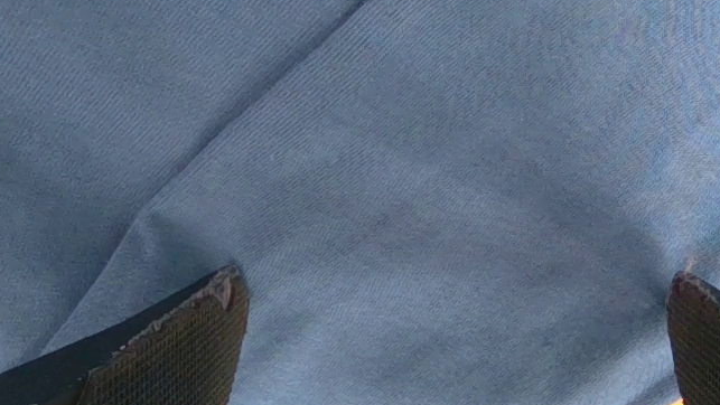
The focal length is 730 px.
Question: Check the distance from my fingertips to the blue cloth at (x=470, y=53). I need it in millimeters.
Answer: 51

